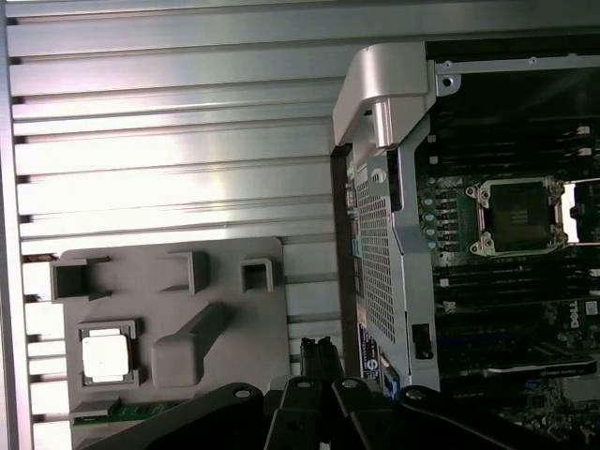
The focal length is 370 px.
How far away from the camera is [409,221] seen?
0.724 feet

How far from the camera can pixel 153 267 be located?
364 mm

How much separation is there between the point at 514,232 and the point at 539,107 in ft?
0.38

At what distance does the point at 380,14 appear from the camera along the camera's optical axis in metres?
0.37

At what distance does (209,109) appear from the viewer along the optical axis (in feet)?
1.22

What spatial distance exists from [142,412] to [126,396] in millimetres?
27

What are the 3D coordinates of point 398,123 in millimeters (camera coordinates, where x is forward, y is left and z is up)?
(210, -57, 62)

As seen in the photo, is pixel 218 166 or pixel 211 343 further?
pixel 218 166

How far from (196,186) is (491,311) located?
0.32 m

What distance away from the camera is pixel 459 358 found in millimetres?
309

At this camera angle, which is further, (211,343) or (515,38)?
(211,343)

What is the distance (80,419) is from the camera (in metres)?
0.34

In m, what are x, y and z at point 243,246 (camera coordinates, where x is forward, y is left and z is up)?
(0.368, 0.054, -0.014)

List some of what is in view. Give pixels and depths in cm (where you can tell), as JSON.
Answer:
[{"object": "empty cpu socket", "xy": [517, 216], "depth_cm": 35.9}, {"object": "grey fixture plate", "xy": [188, 310]}]

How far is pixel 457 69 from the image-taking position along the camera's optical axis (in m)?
0.21

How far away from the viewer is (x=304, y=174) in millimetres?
374

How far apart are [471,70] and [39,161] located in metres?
0.39

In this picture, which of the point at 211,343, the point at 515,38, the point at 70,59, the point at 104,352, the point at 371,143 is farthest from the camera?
the point at 70,59
